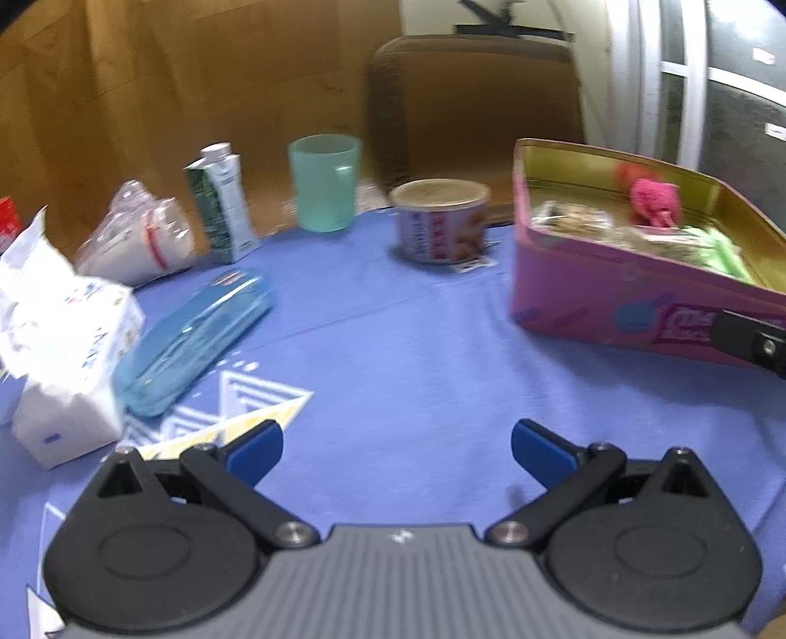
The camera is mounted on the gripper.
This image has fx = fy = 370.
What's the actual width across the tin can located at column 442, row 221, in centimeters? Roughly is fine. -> 8 cm
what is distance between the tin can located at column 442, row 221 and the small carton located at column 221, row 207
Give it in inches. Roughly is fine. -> 9 in
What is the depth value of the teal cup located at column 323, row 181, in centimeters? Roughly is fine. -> 36 cm
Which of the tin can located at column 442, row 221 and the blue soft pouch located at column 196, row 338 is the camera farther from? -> the tin can
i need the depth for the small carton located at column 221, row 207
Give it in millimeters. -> 341 mm
